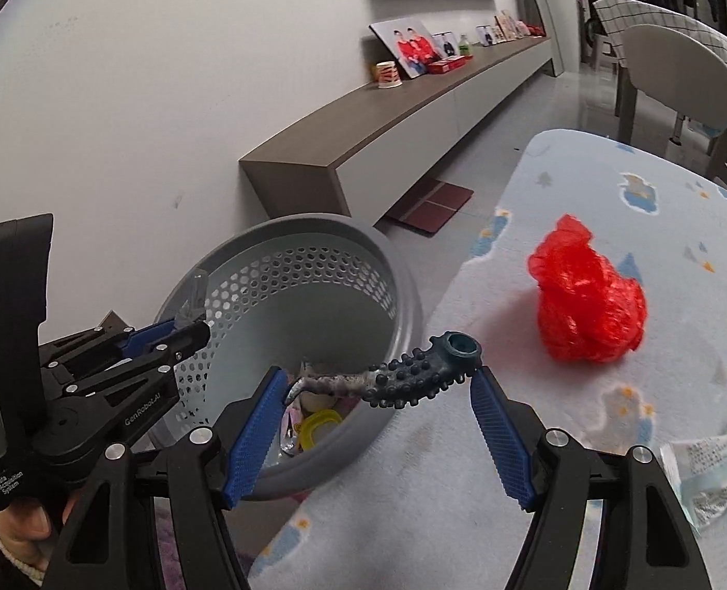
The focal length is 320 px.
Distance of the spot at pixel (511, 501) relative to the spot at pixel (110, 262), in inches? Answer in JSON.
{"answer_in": 30.4}
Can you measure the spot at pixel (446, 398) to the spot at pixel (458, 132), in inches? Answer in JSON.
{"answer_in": 37.0}
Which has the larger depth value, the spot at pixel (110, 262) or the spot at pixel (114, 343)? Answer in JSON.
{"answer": "spot at pixel (110, 262)"}
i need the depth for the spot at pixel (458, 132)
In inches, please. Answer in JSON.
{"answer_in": 34.7}
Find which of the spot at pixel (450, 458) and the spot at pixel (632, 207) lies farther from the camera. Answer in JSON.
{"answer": "spot at pixel (632, 207)"}
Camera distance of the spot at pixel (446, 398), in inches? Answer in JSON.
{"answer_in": 7.3}
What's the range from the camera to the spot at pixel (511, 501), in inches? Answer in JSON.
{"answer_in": 5.3}
